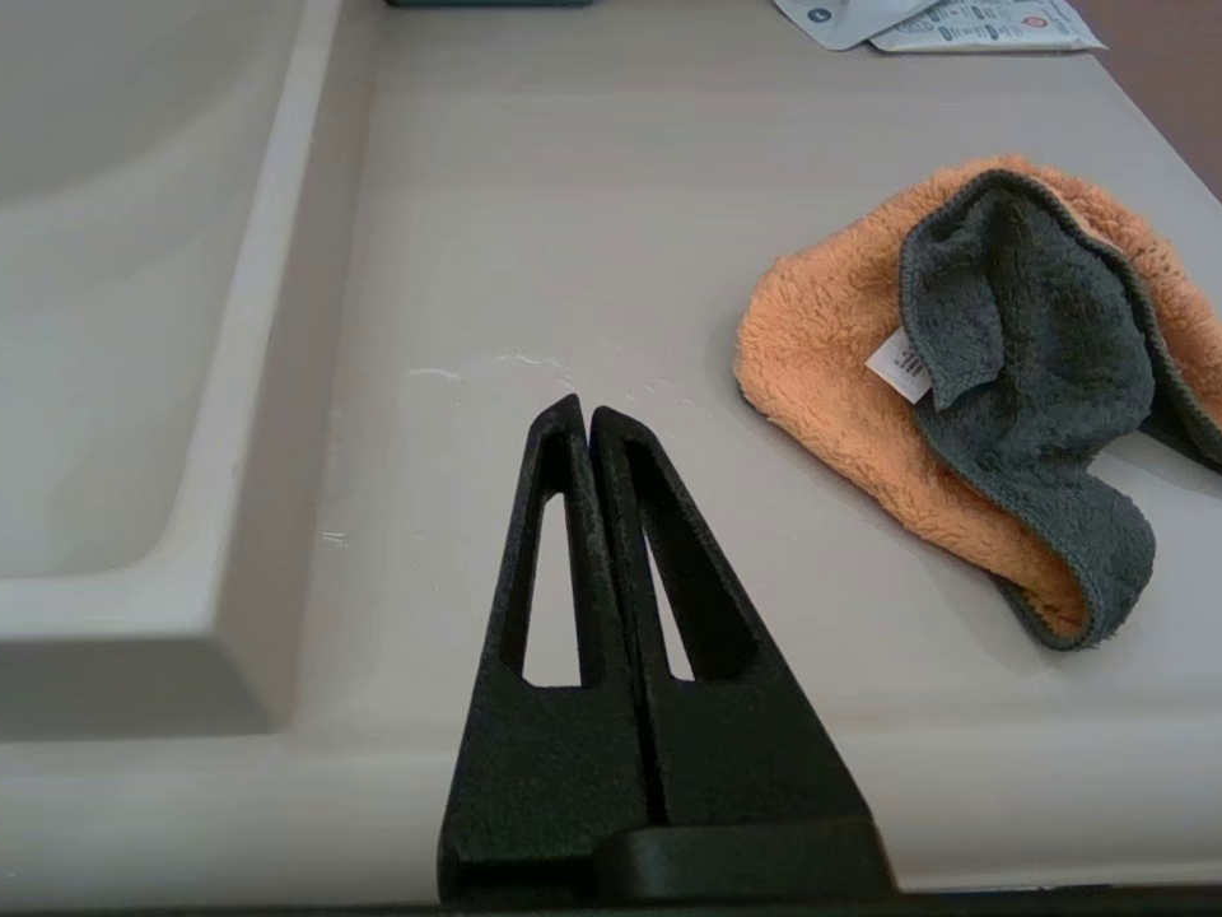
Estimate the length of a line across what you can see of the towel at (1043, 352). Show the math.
Actual size ~ 12.3 cm
Opposite edges: (903, 523), (1147, 226)
Apparent size = sqrt((1147 - 903)**2 + (523 - 226)**2) = 384 px
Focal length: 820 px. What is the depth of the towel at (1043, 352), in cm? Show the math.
Distance = focal length * actual size / apparent size = 820 * 12.3 / 384 = 26.3 cm
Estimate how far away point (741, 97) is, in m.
0.358
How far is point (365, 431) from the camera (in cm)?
26.8
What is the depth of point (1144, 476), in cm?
25.8
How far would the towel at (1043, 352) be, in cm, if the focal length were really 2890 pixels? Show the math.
Distance = focal length * actual size / apparent size = 2890 * 12.3 / 384 = 92.6 cm
